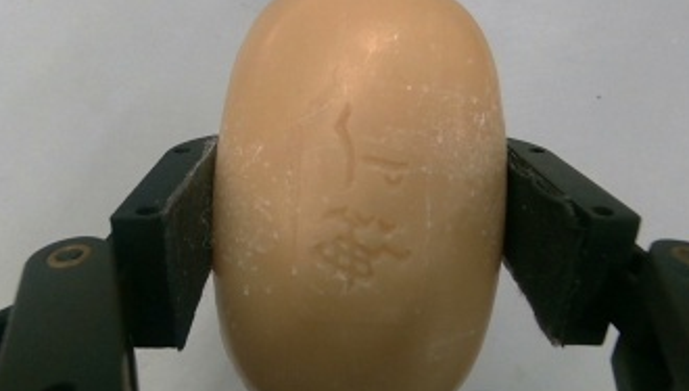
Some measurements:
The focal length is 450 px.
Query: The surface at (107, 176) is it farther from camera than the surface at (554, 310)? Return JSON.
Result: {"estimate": true}
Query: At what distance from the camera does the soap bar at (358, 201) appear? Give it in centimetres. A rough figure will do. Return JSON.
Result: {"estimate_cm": 8}
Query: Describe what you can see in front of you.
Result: A smooth, rounded, orange-tan object that looks like a bar of soap sits between two black gripper jaws. It has characters pressed into its face and some whitish scuffs and specks. Behind it is a plain light grey surface.
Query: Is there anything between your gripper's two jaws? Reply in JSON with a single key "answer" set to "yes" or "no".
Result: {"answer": "yes"}
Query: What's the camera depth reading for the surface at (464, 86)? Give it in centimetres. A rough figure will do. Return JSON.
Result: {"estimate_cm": 9}
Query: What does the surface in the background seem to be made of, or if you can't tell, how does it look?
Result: Unclear; it looks smooth, plain and light grey
